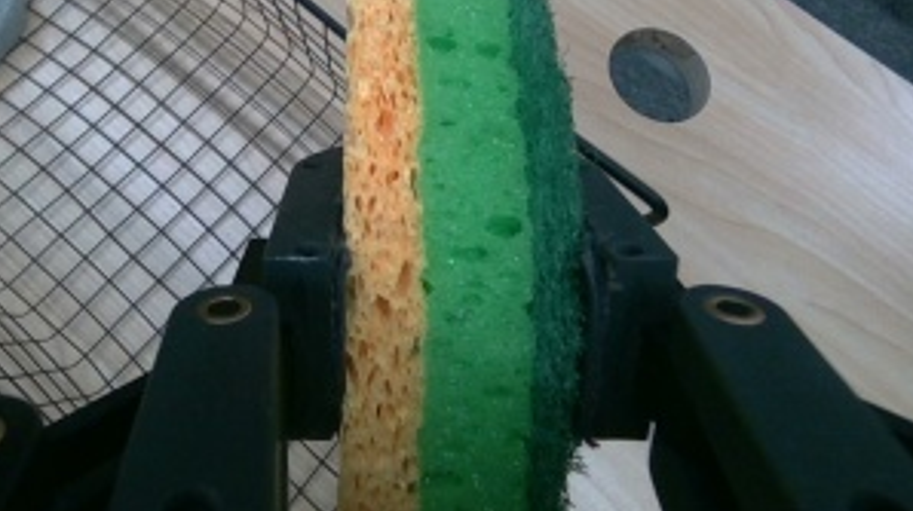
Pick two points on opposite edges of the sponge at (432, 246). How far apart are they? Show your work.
True size: about 2.7 cm
Edges: (351, 245), (578, 249)
Apparent size = sqrt((578 - 351)^2 + (249 - 245)^2) = 227 px
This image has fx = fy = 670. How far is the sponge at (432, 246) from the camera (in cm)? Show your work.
Depth = focal length * true size / apparent size = 670 * 2.7 / 227 = 8.0 cm
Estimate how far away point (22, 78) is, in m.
0.274
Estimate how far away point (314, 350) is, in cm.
7.8
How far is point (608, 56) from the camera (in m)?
0.309
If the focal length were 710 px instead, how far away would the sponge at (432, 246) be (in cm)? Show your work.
Depth = focal length * true size / apparent size = 710 * 2.7 / 227 = 8.4 cm
